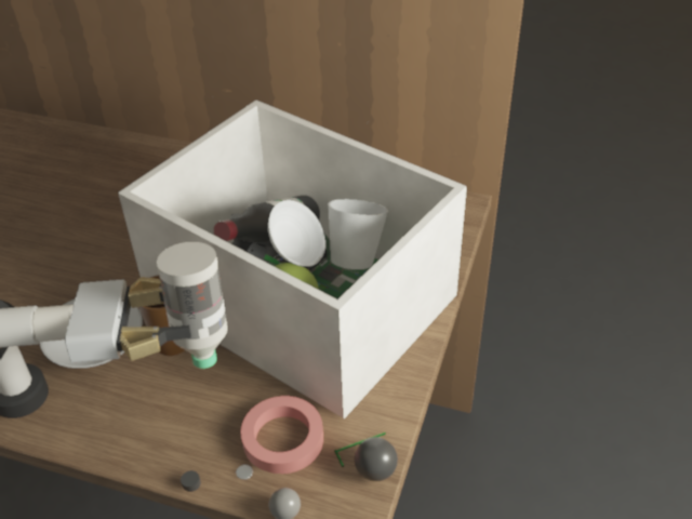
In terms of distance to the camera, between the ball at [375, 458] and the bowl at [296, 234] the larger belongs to the bowl.
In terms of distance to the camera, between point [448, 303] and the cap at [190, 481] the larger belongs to point [448, 303].
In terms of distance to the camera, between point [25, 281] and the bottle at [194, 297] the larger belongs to point [25, 281].
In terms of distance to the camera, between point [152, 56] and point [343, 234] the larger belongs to point [152, 56].
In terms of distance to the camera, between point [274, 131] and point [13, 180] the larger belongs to point [13, 180].
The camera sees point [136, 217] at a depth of 1.22 m.
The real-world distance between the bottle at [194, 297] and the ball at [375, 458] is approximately 0.31 m.
